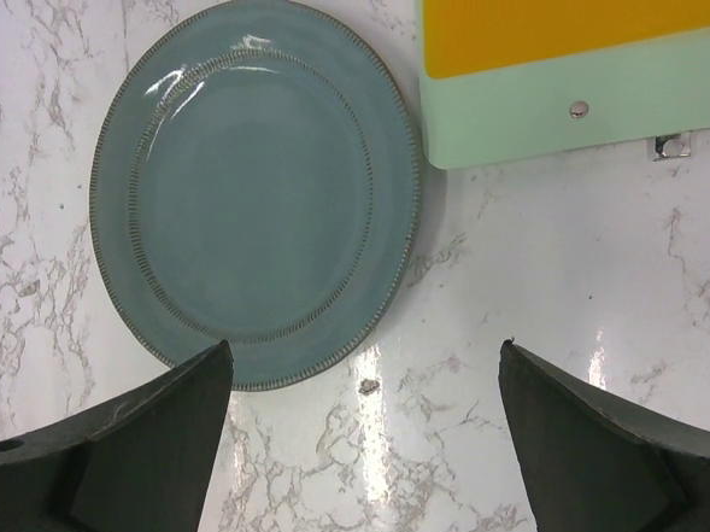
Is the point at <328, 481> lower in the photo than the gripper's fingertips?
Yes.
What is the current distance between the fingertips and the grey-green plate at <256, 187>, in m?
The grey-green plate at <256, 187> is 0.166 m away.
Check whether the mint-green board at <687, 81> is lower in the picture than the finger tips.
No.
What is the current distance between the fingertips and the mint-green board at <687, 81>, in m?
The mint-green board at <687, 81> is 0.183 m away.
